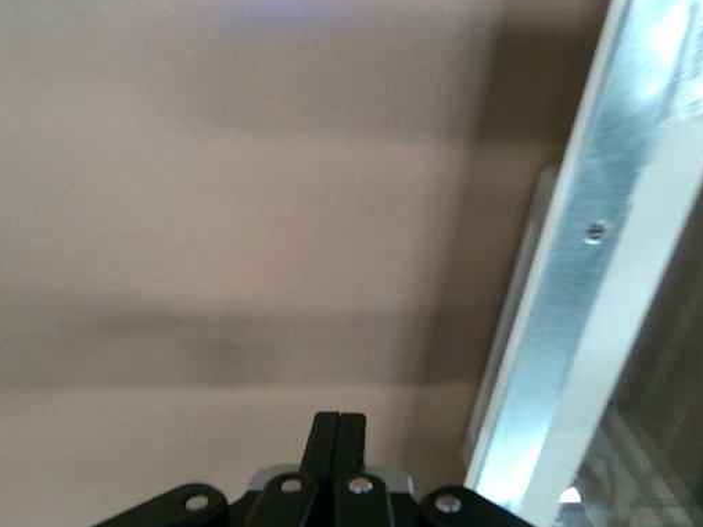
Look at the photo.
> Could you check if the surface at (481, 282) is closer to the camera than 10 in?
Yep.
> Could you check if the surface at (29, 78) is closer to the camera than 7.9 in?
Yep.
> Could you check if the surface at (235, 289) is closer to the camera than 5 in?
Nope.
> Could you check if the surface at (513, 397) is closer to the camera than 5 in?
Nope.
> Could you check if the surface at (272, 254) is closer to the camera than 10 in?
Yep.
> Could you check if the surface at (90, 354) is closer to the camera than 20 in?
Yep.
